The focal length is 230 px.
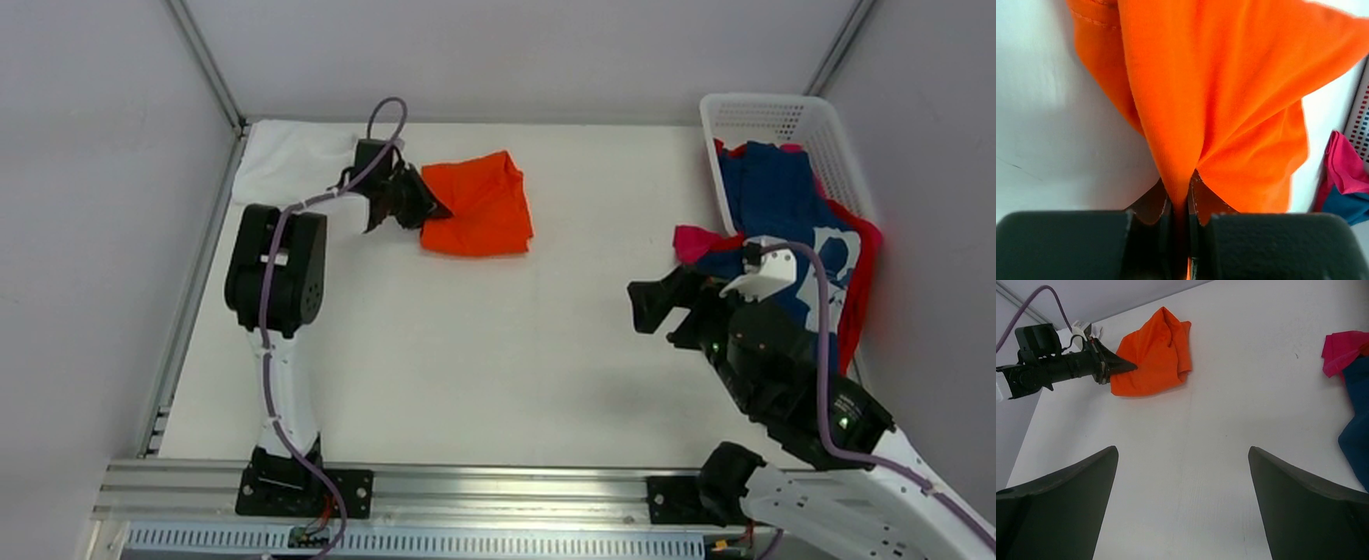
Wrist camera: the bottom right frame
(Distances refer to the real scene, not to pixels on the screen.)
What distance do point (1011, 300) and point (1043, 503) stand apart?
1.009 metres

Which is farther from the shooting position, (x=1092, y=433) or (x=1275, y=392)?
(x=1092, y=433)

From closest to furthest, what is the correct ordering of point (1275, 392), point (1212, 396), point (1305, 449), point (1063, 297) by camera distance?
point (1305, 449) < point (1275, 392) < point (1212, 396) < point (1063, 297)

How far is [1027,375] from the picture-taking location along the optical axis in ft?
1.396

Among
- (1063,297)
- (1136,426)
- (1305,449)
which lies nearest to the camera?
(1305,449)

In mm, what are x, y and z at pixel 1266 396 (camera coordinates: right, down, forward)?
(154, -51, 422)

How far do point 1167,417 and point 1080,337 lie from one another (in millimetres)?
281

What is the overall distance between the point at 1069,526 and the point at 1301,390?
1.342 ft

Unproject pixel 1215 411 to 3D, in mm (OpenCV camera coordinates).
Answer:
(66, -23, 457)

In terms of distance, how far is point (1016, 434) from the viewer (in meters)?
0.783

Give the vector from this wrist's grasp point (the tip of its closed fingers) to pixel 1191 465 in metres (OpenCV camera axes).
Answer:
(0.017, 0.063, 0.287)

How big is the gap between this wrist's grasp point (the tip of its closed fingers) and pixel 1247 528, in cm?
27.3

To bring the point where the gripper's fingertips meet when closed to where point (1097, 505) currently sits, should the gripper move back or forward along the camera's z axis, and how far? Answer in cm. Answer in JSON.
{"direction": "back", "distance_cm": 3.3}

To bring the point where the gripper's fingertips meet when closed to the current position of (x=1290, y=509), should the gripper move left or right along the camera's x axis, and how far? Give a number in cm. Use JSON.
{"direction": "right", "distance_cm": 4.5}

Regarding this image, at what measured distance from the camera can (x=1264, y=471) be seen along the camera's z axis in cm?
12.1

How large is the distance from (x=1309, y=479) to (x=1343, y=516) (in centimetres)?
3.0

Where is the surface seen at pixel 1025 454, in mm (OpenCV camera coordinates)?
(-489, 96, 700)

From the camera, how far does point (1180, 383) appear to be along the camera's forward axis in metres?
0.512

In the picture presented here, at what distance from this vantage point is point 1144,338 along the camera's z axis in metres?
0.569

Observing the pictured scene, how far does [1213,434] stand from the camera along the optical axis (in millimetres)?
441

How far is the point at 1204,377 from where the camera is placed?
1.645 ft

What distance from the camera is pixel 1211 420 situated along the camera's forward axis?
45.5 centimetres

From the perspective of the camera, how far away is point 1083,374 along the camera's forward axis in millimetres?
528

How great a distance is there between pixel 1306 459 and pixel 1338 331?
0.801 feet

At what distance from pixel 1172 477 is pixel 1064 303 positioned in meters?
0.743

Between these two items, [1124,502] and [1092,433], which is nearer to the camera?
[1124,502]
